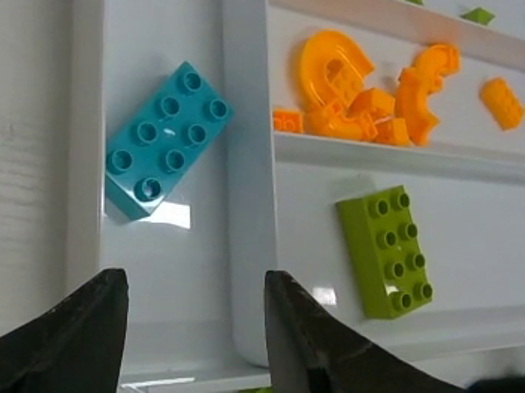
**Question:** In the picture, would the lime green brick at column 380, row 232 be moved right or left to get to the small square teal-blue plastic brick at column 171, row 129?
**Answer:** Left.

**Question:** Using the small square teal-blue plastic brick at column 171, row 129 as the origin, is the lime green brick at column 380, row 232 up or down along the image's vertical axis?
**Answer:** Down.

